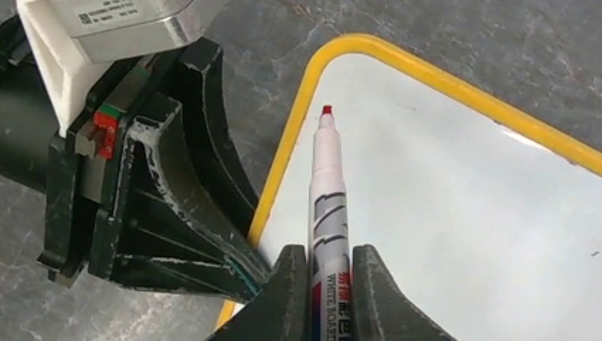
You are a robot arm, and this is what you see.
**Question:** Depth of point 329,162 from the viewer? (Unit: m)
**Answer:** Roughly 0.162m.

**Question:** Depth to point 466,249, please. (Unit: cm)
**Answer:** Somewhere near 23.0cm.

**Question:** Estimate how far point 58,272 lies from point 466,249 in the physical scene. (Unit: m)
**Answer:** About 0.162m.

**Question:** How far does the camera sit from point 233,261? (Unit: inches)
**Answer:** The depth is 10.4in.

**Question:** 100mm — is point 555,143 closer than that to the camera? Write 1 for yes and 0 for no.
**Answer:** 0

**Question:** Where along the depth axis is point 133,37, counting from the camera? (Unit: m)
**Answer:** I'd say 0.176m.

